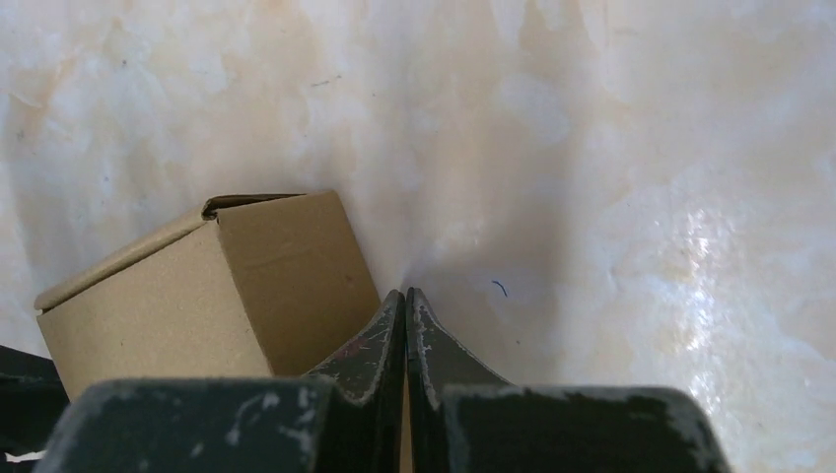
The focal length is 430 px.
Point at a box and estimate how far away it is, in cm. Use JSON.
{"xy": [236, 295], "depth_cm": 11.1}
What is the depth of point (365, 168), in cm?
15.1
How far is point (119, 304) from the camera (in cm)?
12.9
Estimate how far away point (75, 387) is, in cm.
14.4
